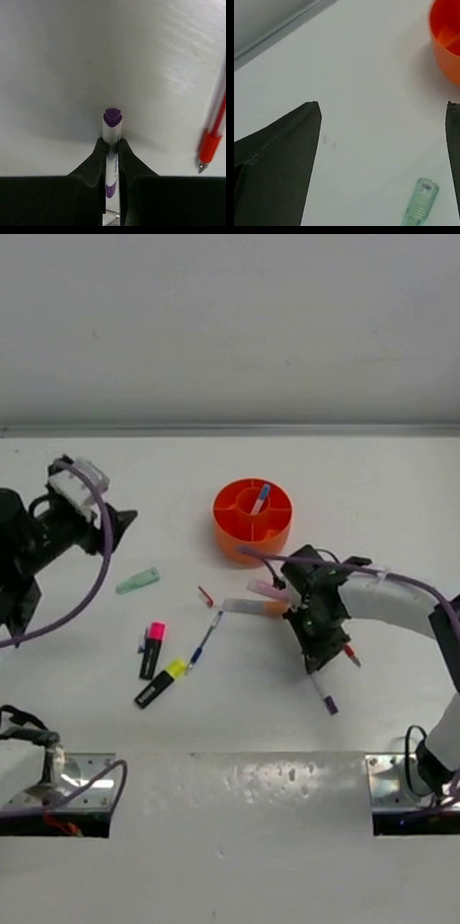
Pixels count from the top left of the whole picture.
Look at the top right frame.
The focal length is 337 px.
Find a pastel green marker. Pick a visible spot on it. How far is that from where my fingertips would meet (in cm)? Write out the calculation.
Where the fingertips would meet: pixel (379, 111), depth ≈ 14.9 cm
Pastel green marker: pixel (415, 214), depth ≈ 38.7 cm
Forward = object depth - fingertip depth = 38.7 - 14.9 = 23.8 cm
Right of the fingertips ≈ 3.1 cm
Down from the fingertips ≈ 14.9 cm
Distance = √(forward² + right² + down²) = √(23.8² + 3.1² + 14.9²) = 28.2 cm
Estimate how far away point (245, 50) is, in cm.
62.7
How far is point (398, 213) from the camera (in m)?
0.40
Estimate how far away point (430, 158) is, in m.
0.43
